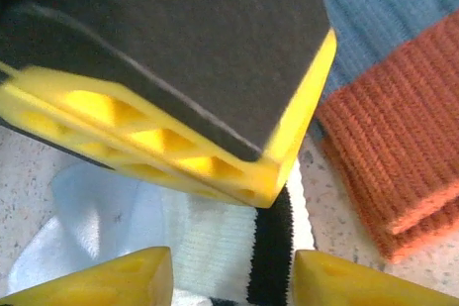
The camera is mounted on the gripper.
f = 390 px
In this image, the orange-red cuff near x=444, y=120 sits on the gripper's right.
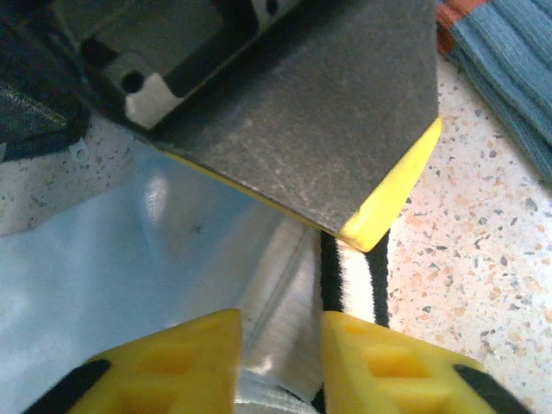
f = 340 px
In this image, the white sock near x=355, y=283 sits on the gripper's right.
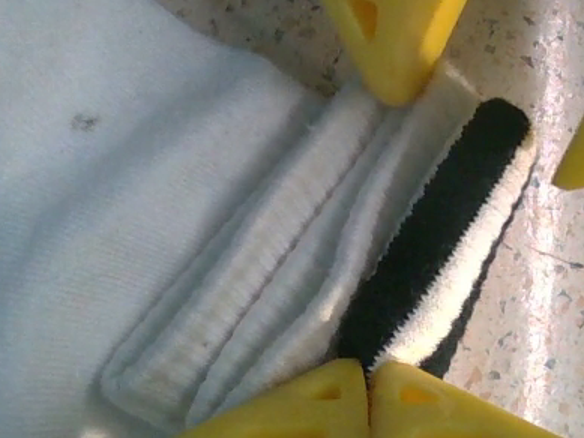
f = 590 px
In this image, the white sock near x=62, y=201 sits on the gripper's left.
